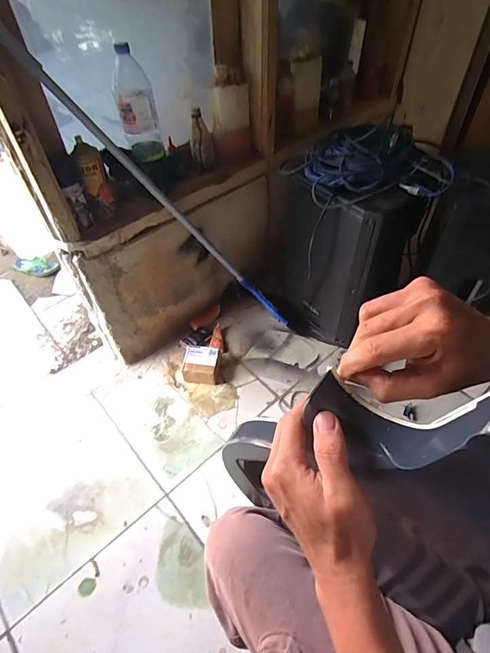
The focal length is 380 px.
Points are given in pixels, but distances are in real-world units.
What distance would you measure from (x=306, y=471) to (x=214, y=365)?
83.9cm

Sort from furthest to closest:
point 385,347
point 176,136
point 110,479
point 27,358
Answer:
point 176,136 → point 27,358 → point 110,479 → point 385,347

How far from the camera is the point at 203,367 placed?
111.5 cm

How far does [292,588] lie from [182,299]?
2.991 ft

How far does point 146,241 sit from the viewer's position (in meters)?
1.010

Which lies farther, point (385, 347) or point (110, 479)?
point (110, 479)

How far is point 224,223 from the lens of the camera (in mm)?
1196

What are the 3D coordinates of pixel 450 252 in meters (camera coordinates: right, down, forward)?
(0.493, -0.178, 0.919)

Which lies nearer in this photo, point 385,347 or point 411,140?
point 385,347

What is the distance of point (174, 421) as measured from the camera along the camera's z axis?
1078 millimetres

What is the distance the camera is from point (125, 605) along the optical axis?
0.813m

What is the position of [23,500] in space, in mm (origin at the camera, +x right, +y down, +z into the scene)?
(-561, 441, 968)

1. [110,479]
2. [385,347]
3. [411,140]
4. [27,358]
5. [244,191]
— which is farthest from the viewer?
[27,358]

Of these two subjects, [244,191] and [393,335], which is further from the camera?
[244,191]

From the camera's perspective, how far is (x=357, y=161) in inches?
32.91

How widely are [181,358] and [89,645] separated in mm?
706

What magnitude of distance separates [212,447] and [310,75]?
1.080m

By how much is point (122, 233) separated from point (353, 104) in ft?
2.984

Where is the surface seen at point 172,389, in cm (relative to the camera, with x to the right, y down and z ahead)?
(-21.4, 18.8, 113.5)

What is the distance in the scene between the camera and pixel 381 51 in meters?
1.280

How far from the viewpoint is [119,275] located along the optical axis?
1009 millimetres

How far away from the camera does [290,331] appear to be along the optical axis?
48.83 inches

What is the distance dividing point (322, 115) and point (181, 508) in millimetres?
1243
